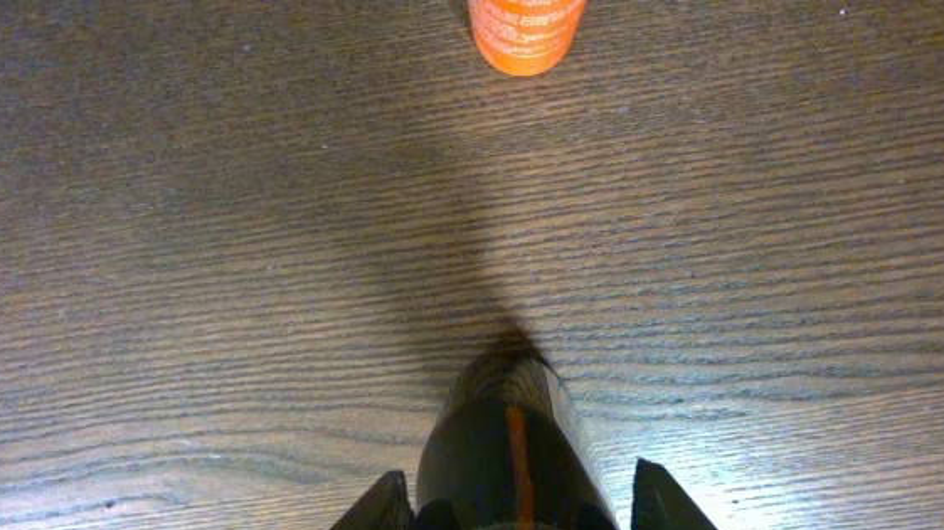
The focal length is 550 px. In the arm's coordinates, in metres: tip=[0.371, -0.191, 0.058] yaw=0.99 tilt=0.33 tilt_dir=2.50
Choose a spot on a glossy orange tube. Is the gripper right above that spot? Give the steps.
Glossy orange tube: at (524, 27)
Spot straight below the gripper: (497, 501)
Error right in the image ≈ 0.006 m
Error up in the image ≈ 0.090 m
Image right, in the arm's axes = (cos(yaw), sin(yaw)) = (cos(0.99), sin(0.99)) = (0.549, 0.836)
Image up, in the arm's axes = (-sin(yaw), cos(yaw)) = (-0.836, 0.549)
Move = error right × image right + error up × image up = 0.006 × (0.549, 0.836) + 0.090 × (-0.836, 0.549) = (-0.072, 0.054) m
Target = tip + move = (0.371, -0.191) + (-0.072, 0.054) = (0.299, -0.137) m
Distance to move = √((-0.072)² + 0.054²) = 0.090 m
Lined up (within 0.02 m)? 0.090 ≥ 0.02, so no
